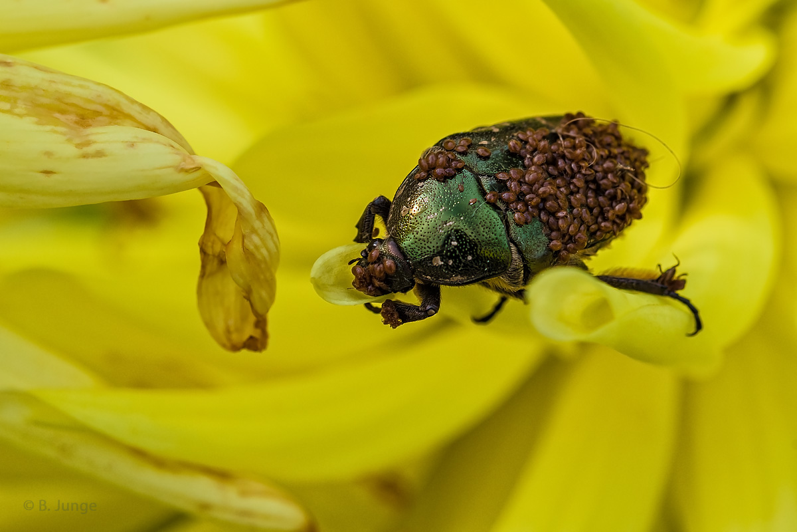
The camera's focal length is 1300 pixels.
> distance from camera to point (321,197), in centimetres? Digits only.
7.9
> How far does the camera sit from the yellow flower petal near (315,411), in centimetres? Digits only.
7.8
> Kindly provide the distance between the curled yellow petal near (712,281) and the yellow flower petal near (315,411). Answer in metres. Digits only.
0.024
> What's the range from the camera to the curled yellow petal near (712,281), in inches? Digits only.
2.9
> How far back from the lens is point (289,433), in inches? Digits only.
3.1
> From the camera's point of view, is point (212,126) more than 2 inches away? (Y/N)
Y.
